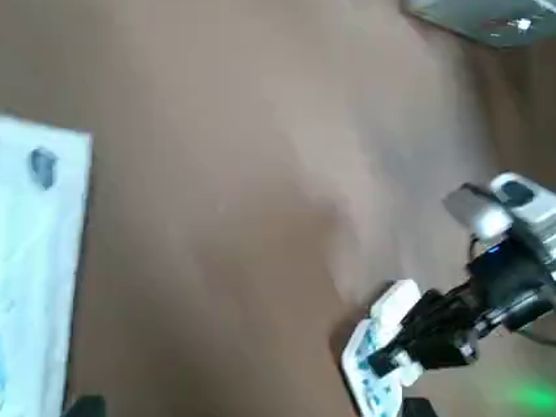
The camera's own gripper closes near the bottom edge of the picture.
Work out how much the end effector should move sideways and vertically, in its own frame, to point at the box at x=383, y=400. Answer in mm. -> Shift 108 millimetres to the right and 169 millimetres down.
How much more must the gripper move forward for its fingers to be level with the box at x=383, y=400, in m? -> Approx. 0.369 metres.
